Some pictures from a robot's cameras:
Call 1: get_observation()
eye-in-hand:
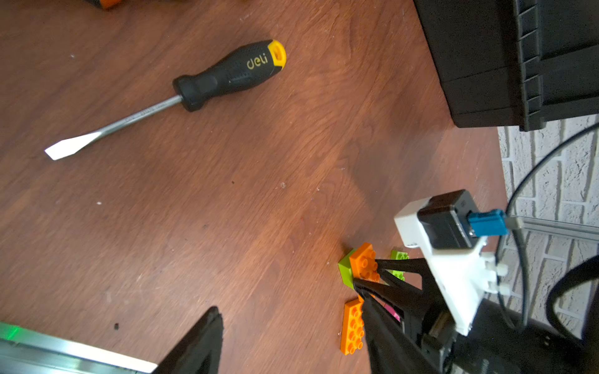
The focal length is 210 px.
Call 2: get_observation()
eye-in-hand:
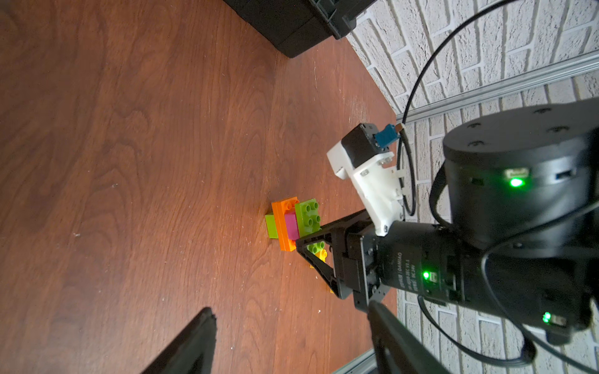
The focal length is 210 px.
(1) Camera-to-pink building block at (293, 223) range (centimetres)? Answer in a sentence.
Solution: In this image, the depth of the pink building block at (293, 223) is roughly 27.0 cm.
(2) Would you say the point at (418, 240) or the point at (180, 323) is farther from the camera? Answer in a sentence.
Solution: Out of the point at (418, 240) and the point at (180, 323), the one further from the camera is the point at (180, 323).
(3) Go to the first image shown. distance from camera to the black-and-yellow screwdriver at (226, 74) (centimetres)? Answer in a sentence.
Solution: By my estimate, the black-and-yellow screwdriver at (226, 74) is 14.9 cm from the camera.
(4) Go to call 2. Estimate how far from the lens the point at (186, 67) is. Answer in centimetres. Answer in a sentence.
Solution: The point at (186, 67) sits 23.8 cm from the camera.
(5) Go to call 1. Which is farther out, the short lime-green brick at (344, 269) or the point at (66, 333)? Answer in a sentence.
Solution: Of the short lime-green brick at (344, 269) and the point at (66, 333), the more remote from the camera is the short lime-green brick at (344, 269).
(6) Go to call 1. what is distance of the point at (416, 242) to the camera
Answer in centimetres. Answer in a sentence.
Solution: The point at (416, 242) has a depth from the camera of 18.1 cm.
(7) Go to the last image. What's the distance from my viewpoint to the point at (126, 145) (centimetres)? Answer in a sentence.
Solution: In camera coordinates, the point at (126, 145) has a depth of 19.3 cm.
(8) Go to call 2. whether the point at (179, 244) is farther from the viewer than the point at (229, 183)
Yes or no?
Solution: no
